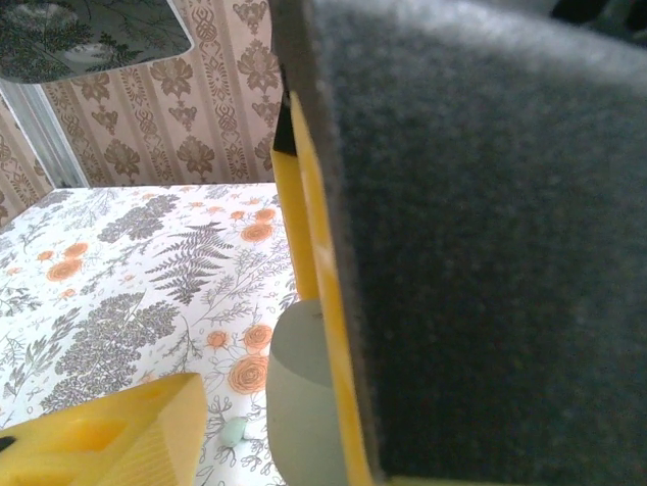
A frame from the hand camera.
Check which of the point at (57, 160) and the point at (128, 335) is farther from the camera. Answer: The point at (57, 160)
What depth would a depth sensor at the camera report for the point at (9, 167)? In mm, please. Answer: Roughly 639 millimetres
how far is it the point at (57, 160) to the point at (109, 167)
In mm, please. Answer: Roughly 85 millimetres
